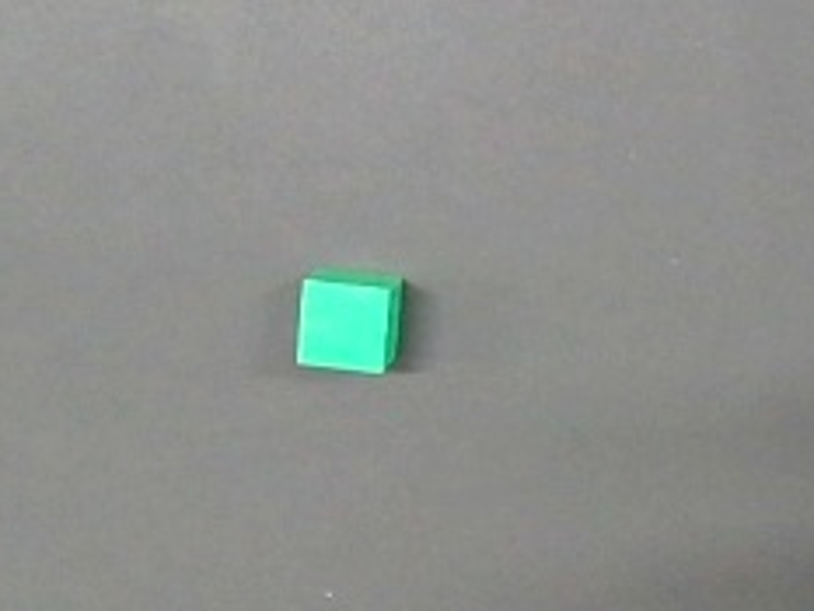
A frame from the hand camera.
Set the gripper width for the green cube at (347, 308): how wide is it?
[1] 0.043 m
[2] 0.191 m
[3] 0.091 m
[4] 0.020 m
1
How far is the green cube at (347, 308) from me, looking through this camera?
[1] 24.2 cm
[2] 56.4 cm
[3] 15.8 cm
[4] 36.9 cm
2
